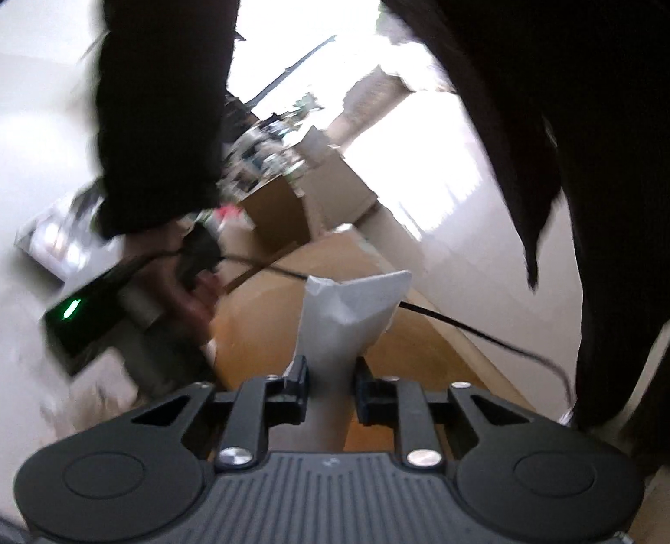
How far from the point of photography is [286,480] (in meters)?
0.049

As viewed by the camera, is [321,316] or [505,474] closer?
[505,474]

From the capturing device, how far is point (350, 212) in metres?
2.256

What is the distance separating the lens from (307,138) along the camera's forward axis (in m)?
2.048

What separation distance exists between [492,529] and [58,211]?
184.5cm

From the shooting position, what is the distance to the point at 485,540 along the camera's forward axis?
0.032 m

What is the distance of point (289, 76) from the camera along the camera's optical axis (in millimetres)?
3115

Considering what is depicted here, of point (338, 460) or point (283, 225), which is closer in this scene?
point (338, 460)

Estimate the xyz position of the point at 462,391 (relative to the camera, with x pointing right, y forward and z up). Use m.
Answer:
(0.039, 0.088, -0.036)

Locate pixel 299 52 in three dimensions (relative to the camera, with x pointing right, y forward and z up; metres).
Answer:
(-0.377, 2.979, 2.452)

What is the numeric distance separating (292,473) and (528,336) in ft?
4.135

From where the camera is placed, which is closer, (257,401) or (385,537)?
(385,537)

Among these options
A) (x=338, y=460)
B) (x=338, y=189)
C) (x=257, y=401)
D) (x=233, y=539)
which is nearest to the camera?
(x=233, y=539)

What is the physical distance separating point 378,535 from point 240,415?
0.049m

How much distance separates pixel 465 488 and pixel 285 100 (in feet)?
12.546

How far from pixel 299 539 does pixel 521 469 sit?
0.043 metres

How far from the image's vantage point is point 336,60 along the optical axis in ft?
10.027

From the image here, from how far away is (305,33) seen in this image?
2.815 m

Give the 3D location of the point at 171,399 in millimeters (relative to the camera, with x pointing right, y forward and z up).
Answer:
(-47, 79, -36)

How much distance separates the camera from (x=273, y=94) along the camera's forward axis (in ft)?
10.509

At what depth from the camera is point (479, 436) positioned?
0.199ft

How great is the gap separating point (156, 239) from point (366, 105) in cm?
367.7

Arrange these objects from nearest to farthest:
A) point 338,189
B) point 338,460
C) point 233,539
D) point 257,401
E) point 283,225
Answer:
point 233,539, point 338,460, point 257,401, point 283,225, point 338,189
